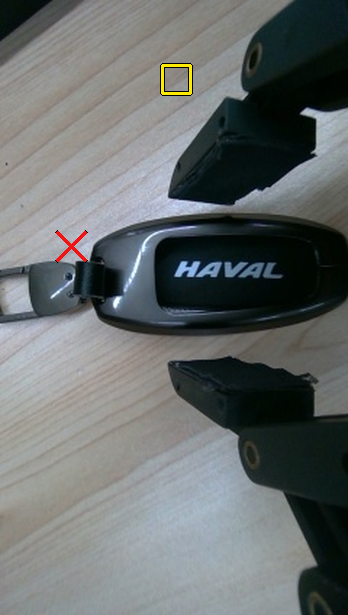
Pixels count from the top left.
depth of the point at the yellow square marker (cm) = 12.1
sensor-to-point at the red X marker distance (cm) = 12.7
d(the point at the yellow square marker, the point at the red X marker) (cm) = 7.6
